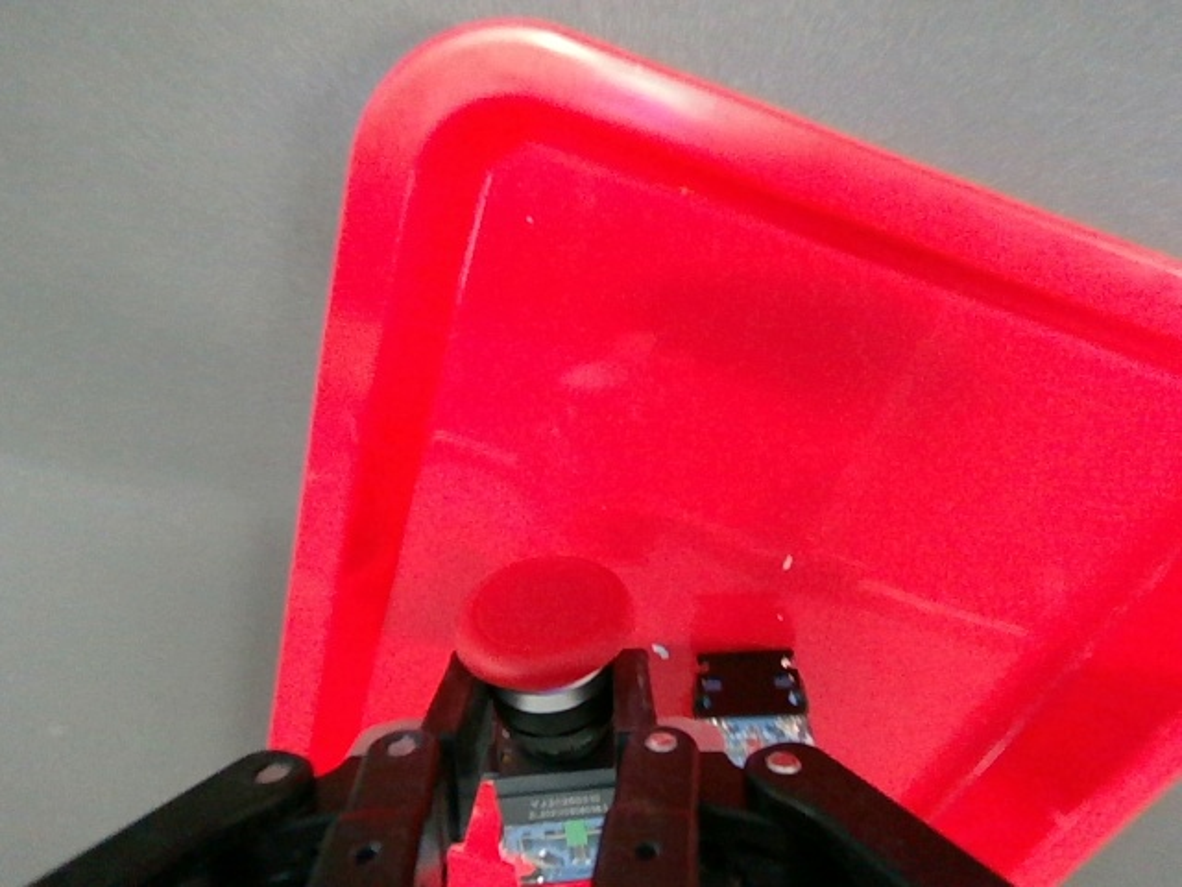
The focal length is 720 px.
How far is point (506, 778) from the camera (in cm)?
15.3
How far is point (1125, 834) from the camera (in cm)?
26.4
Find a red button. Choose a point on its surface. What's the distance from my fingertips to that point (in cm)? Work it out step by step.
Where the fingertips would meet: pixel (551, 722), depth ≈ 16.4 cm
Red button: pixel (547, 619), depth ≈ 15.4 cm
Ahead = object depth − fingertip depth = 15.4 − 16.4 = -1.0 cm
Right of the fingertips ≈ 0.0 cm
Down from the fingertips ≈ -2.6 cm
Total distance = √(ahead² + right² + down²) = √((-1.0)² + 0.0² + (-2.6)²) = 2.8 cm
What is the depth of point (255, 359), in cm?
20.8
